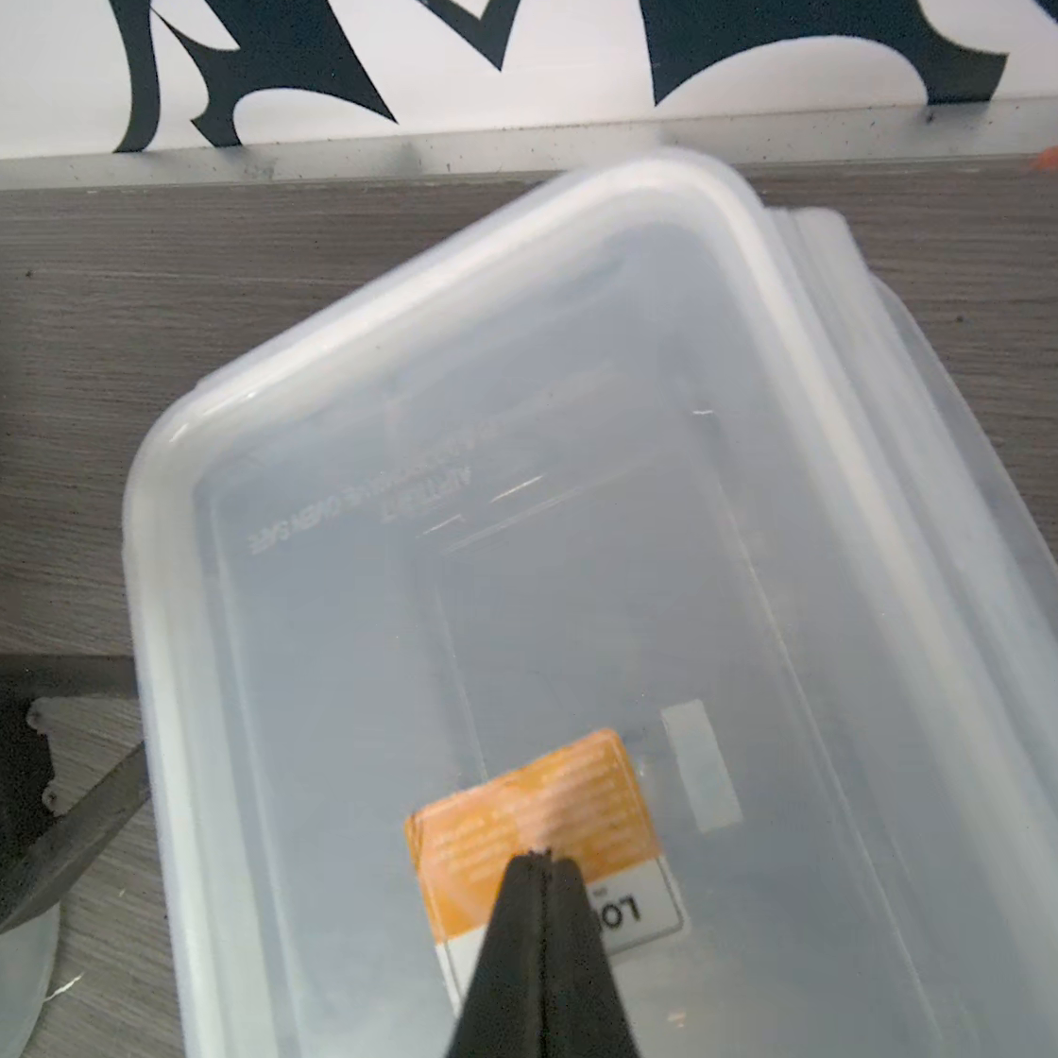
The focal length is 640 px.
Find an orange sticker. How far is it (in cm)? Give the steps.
Pixel: (568, 803)
Edge pixels: (418, 878), (640, 790)
Span in pixels = √((640 − 418)² + (878 − 790)²) = 239 px
True span ≈ 4.0 cm
Depth = focal length × true span ÷ span in pixels = 640 × 4.0 ÷ 239 = 10.7 cm
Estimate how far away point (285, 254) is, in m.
0.295
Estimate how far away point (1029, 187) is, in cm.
20.4
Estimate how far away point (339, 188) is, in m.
0.295
